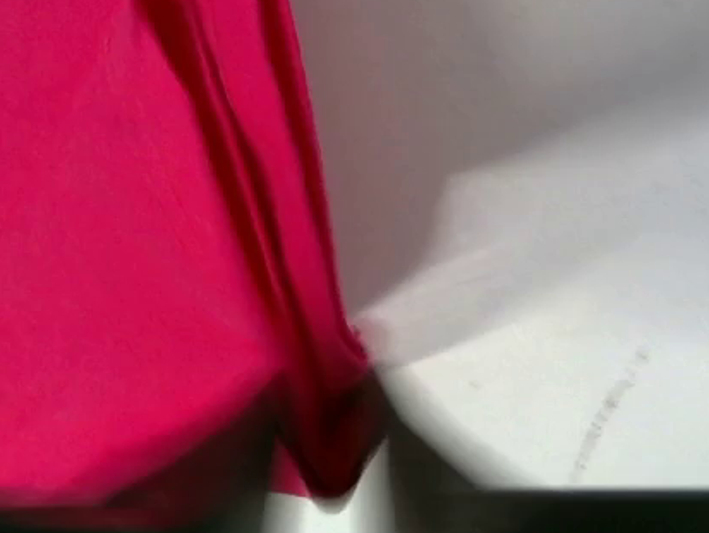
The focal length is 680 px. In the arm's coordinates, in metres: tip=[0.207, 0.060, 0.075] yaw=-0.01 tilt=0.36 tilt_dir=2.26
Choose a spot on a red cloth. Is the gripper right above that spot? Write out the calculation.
Red cloth: pixel (62, 246)
Where the gripper would land: (393, 227)
Gap right in the image ≈ -0.111 m
Gap up in the image ≈ -0.015 m
Image right, in the arm's axes = (cos(yaw), sin(yaw)) = (cos(-0.01), sin(-0.01)) = (1.000, -0.010)
Image up, in the arm's axes = (-sin(yaw), cos(yaw)) = (0.010, 1.000)
Move = gap right × image right + gap up × image up = -0.111 × (1.000, -0.010) + (-0.015) × (0.010, 1.000) = (-0.111, -0.014) m
Goal = tip + move = (0.207, 0.060) + (-0.111, -0.014) = (0.096, 0.046) m
Distance to move = √((-0.111)² + (-0.014)²) = 0.112 m
Lined up (within 0.02 m)? 0.112 ≥ 0.02, so no
